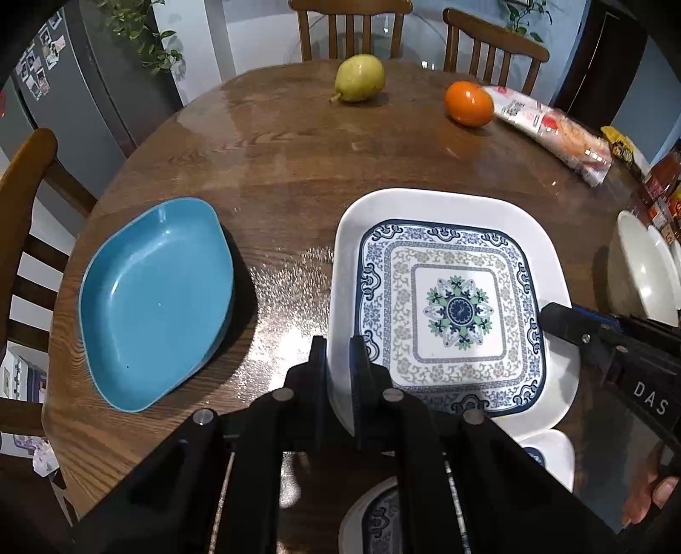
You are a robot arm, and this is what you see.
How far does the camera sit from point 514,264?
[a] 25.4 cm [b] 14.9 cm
[b]

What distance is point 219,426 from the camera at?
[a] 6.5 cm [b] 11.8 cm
[a]

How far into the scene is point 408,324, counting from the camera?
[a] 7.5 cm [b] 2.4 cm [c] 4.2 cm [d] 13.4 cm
[d]

